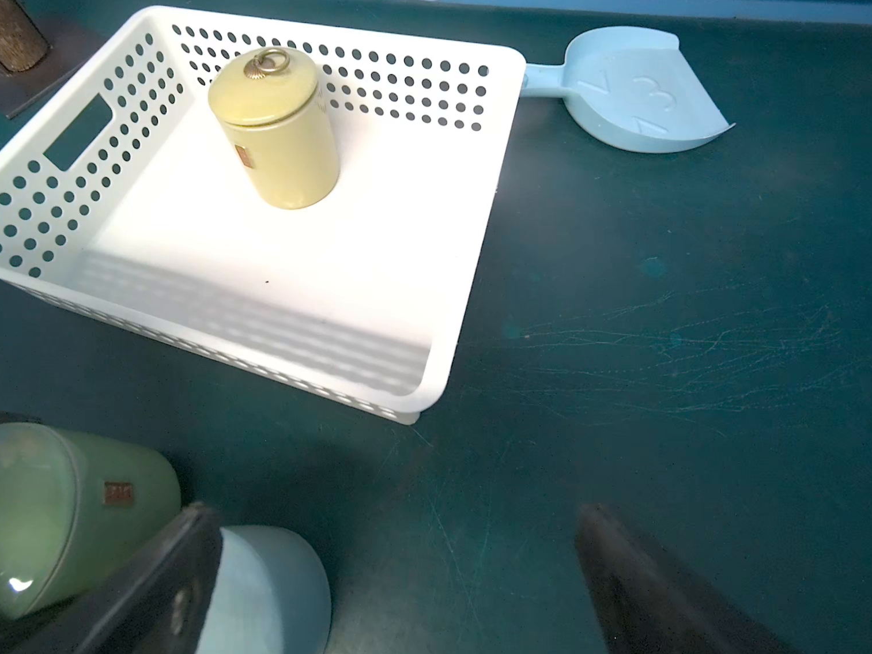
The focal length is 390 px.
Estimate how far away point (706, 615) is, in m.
0.06
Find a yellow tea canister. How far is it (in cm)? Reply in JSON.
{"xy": [276, 129], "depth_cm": 27.1}
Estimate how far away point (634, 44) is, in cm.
38.9
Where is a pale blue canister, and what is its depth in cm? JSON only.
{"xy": [256, 590], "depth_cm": 14.9}
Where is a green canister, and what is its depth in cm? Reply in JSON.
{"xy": [34, 518], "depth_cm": 16.1}
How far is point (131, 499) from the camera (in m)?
0.20
